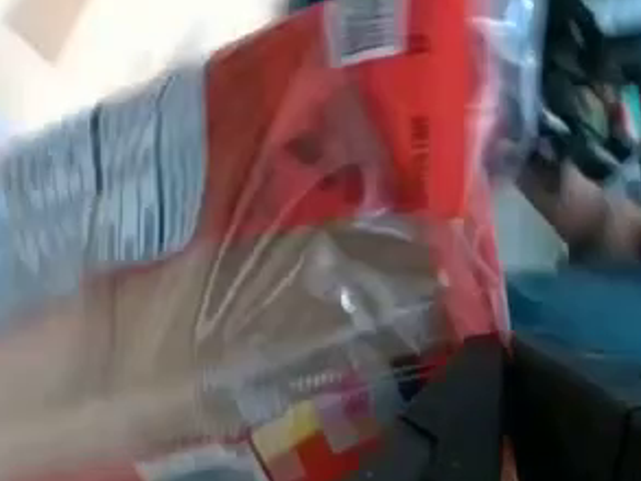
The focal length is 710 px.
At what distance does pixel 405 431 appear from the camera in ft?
0.235

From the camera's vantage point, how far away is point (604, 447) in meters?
0.064

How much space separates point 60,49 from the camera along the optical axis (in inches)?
16.17

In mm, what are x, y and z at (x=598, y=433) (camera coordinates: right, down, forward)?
(27, 19, 66)

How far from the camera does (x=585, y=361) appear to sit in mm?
83

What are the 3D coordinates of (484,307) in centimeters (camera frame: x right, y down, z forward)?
(2.8, 1.1, 11.8)

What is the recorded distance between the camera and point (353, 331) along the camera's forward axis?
0.428 feet

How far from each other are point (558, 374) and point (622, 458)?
0.020 metres

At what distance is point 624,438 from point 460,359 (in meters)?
0.032

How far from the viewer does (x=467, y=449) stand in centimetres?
6.6

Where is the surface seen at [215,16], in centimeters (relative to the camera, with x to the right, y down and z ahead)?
(-7.6, -16.6, 54.3)

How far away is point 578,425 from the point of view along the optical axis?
7.1 centimetres

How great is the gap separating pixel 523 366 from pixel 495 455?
0.088ft

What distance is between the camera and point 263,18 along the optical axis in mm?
605

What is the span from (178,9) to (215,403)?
414mm

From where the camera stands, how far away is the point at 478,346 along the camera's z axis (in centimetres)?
9.6
